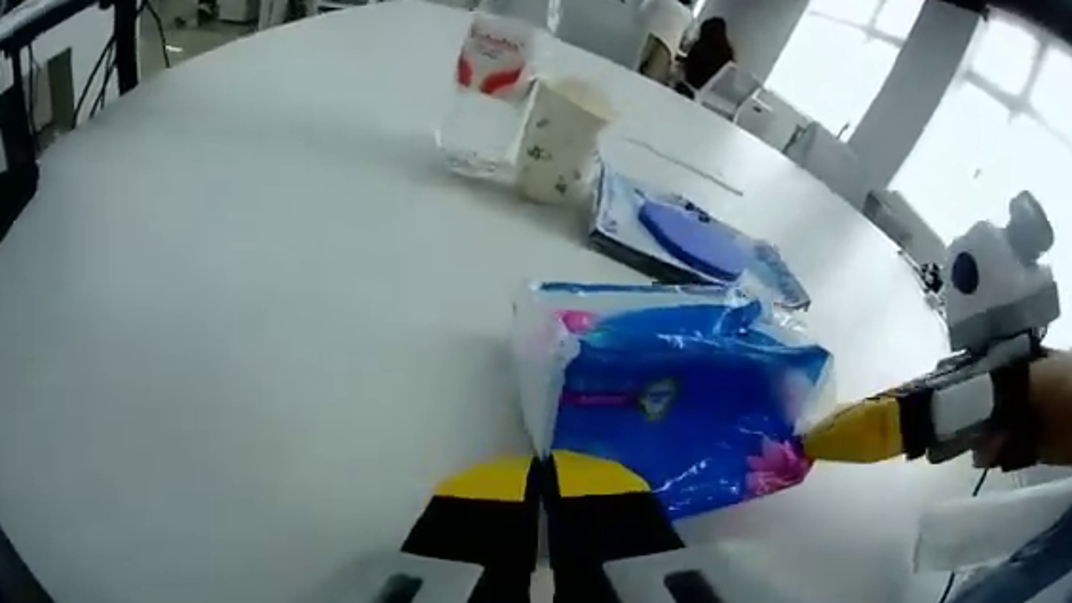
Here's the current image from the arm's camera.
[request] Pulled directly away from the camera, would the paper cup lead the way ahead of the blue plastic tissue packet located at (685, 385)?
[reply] yes
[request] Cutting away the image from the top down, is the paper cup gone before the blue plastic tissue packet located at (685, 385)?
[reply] yes
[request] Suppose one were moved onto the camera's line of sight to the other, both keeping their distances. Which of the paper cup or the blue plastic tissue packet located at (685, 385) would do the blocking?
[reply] the blue plastic tissue packet
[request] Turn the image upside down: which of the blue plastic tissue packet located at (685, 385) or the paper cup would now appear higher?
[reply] the blue plastic tissue packet
